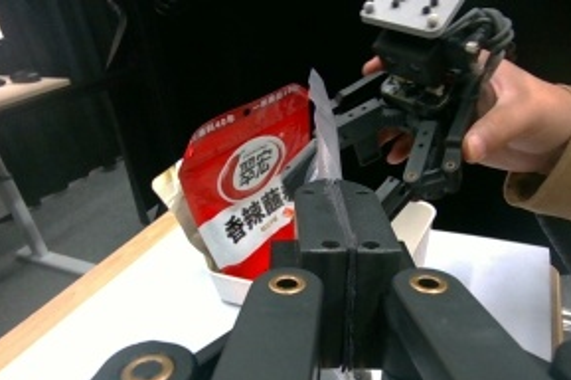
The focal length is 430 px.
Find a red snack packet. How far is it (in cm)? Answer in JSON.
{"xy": [247, 143], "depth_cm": 41.2}
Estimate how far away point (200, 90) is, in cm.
129.1
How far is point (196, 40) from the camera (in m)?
1.213
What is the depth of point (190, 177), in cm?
38.4
